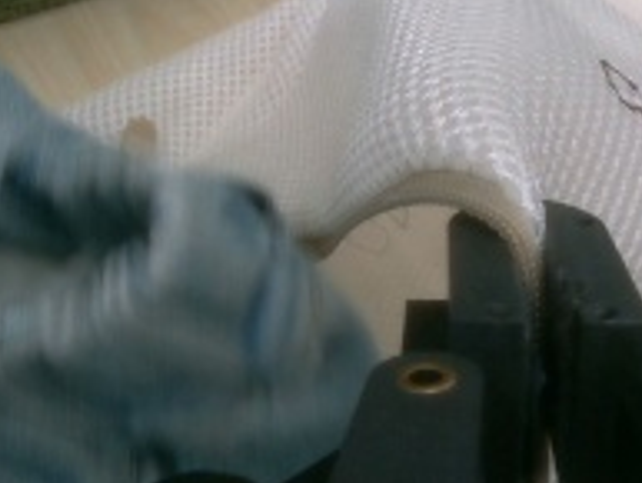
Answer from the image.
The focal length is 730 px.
Give the depth of pixel x=237, y=31 relative to the camera.
Answer:
Pixel x=237, y=31 sits about 0.294 m away.
Which is the more distant of pixel x=464, y=244 and pixel x=407, y=391?
Answer:
Looks like pixel x=464, y=244.
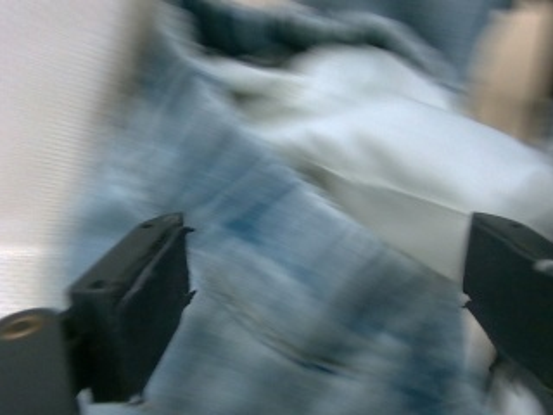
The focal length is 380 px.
Give the depth of pixel x=57, y=232 relative to the camera.
Answer:
Pixel x=57, y=232 sits about 0.212 m away.
Which is the more distant of pixel x=33, y=203 and pixel x=512, y=78?
Answer:
Looks like pixel x=512, y=78.
